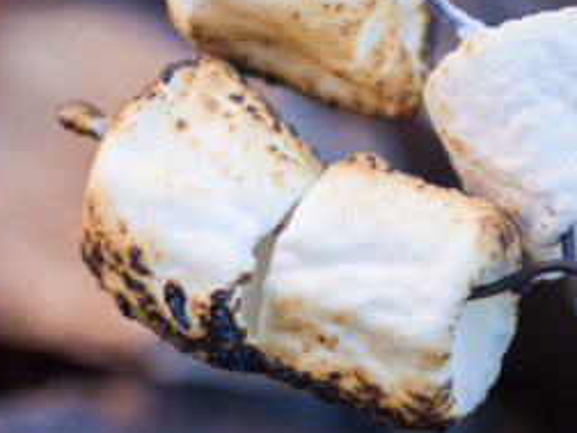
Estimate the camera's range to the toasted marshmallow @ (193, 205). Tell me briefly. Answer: Estimated at 10.6 centimeters.
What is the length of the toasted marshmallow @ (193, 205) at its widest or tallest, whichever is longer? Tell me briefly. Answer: Approximately 3.2 centimeters.
